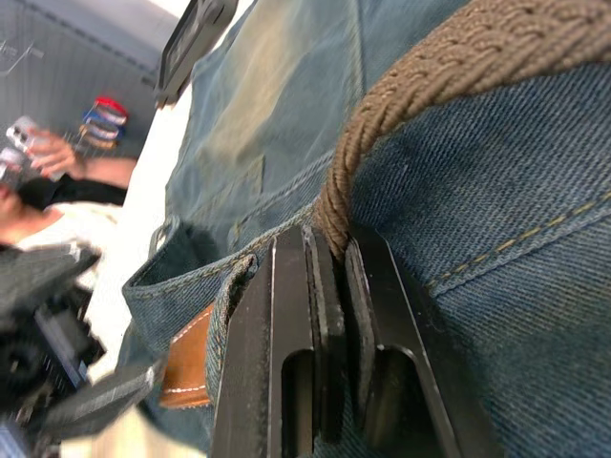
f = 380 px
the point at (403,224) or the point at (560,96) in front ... the point at (560,96)
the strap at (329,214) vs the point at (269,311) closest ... the point at (269,311)
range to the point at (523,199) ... 3.0 in
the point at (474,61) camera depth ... 2.6 in
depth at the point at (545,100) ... 2.9 in
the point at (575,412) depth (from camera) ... 2.4 in
